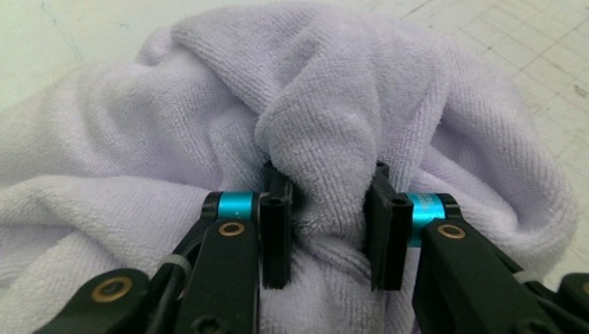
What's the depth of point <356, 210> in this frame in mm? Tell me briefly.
89mm, roughly.
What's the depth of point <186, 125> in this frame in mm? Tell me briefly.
104mm, roughly.
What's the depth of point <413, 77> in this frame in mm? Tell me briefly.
99mm, roughly.
